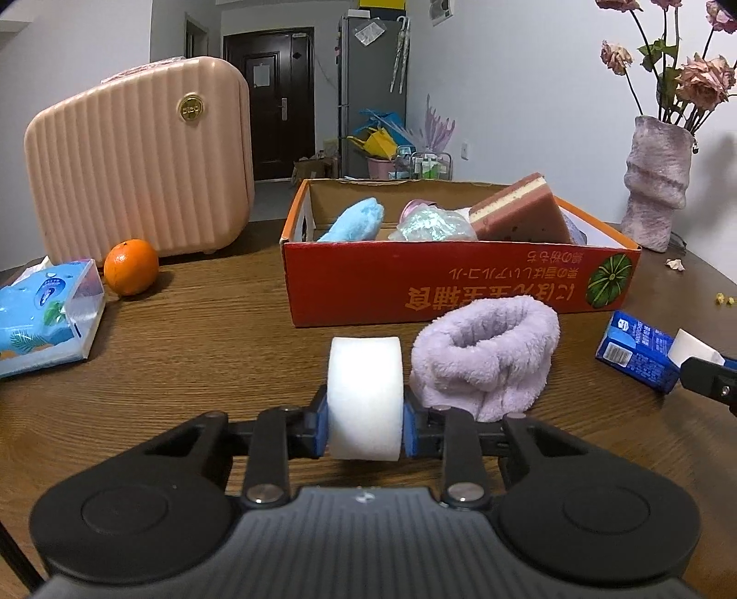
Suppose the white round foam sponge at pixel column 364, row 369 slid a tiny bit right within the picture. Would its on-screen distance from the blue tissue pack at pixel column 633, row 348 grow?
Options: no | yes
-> no
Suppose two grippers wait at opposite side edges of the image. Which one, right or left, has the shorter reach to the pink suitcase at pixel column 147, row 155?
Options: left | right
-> left
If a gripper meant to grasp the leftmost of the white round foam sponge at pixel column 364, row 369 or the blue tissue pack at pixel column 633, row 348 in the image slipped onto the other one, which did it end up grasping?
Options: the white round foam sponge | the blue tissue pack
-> the blue tissue pack
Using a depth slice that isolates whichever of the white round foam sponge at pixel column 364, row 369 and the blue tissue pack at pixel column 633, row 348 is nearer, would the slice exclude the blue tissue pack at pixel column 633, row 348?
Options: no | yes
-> yes
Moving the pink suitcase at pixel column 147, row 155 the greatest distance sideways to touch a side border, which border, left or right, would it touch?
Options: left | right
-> right
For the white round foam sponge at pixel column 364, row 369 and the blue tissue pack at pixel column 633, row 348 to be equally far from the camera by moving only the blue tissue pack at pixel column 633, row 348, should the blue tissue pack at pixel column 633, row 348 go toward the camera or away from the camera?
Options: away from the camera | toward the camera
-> toward the camera
